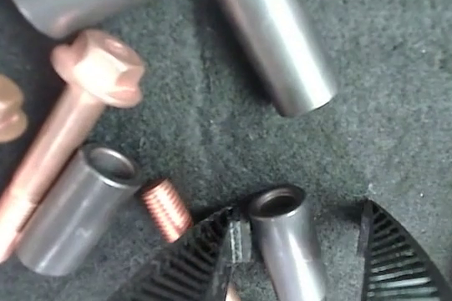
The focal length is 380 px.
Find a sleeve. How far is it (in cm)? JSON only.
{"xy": [288, 247], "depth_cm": 12.5}
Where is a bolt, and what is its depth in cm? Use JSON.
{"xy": [165, 208], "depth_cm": 11.8}
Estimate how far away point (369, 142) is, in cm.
13.0
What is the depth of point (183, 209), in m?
0.123
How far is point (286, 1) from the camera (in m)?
0.097
